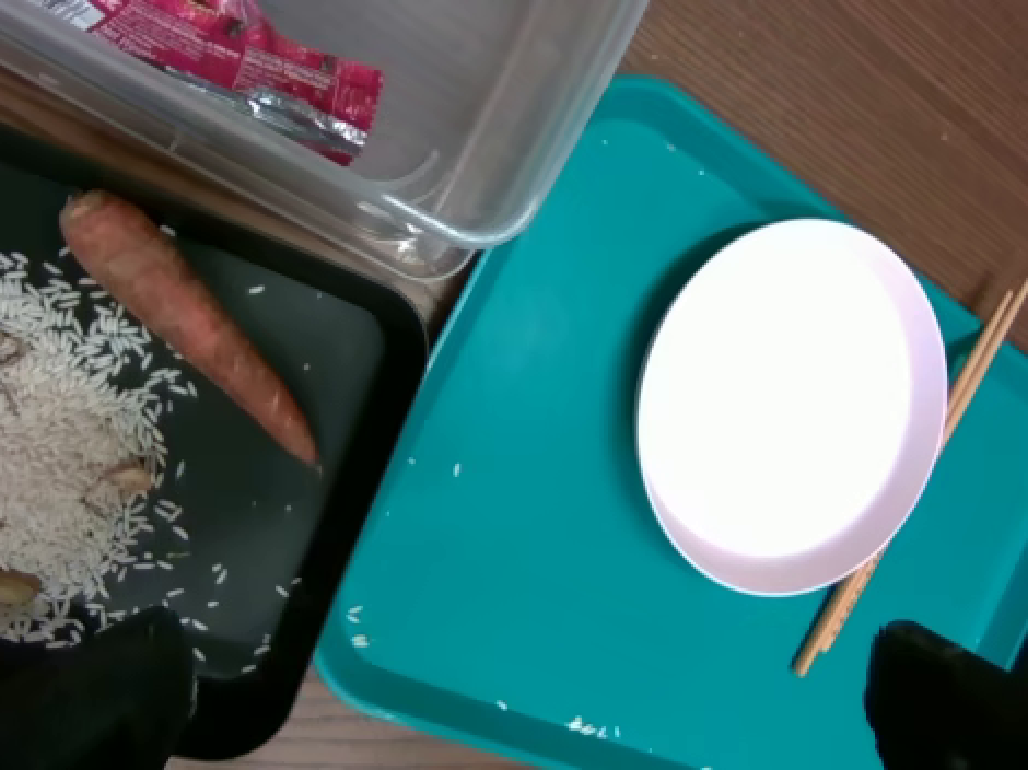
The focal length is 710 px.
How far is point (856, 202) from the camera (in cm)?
36.8
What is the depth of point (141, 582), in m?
0.276
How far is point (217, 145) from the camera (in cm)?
25.9
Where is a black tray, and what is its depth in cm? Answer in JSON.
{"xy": [326, 320], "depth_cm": 28.5}
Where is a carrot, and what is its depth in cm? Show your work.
Location: (123, 250)
Endpoints: (73, 200), (314, 441)
Span in pixels = sqrt((314 - 73)**2 + (441 - 200)**2) = 341 px
True span ~ 11.5 cm
Distance = focal length * true span / span in pixels = 710 * 11.5 / 341 = 23.9 cm
